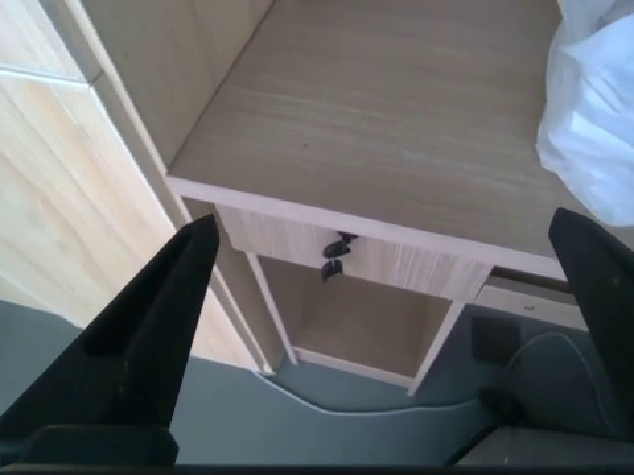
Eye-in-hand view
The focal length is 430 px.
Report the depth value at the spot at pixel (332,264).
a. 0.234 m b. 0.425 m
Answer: b. 0.425 m
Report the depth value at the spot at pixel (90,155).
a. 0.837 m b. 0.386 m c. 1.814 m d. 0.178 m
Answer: b. 0.386 m
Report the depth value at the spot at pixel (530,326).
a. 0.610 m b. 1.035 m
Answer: b. 1.035 m
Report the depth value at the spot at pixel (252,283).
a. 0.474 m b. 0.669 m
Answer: b. 0.669 m
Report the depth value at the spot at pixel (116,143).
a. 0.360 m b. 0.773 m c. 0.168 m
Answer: a. 0.360 m
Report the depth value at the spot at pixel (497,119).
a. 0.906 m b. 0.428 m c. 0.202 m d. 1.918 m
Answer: b. 0.428 m
